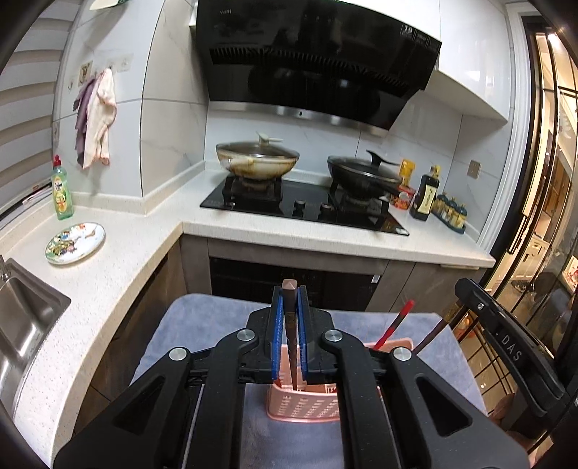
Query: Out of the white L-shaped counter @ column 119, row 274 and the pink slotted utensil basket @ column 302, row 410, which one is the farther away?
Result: The white L-shaped counter.
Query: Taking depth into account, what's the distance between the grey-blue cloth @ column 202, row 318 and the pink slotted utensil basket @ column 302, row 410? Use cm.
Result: ~27.6 centimetres.
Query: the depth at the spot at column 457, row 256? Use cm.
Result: ~68.6 centimetres.
